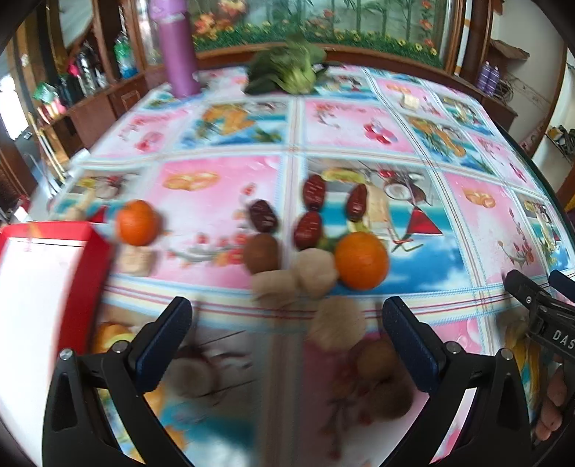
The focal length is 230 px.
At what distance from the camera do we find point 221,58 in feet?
2.815

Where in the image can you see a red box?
[50, 272]

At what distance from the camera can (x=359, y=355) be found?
101mm

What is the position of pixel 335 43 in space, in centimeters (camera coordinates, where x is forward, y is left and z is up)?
(84.4, -24.8, 98.3)

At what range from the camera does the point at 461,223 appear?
6.01 inches

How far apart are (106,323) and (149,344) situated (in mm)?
85

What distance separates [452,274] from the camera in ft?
0.414

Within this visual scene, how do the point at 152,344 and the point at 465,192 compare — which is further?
the point at 465,192

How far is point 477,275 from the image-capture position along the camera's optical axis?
12.3 cm

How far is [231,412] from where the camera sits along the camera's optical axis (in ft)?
0.275

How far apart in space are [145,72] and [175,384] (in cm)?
145.4

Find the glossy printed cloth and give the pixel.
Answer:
(230, 199)

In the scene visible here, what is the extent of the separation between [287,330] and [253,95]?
0.337 meters

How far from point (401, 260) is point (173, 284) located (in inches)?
5.81

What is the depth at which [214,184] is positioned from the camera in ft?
0.590

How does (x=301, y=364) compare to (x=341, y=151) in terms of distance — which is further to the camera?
(x=341, y=151)

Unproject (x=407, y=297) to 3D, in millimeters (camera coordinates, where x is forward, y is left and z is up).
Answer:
(120, -73, -39)

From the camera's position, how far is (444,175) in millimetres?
188

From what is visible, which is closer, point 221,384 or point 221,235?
point 221,384
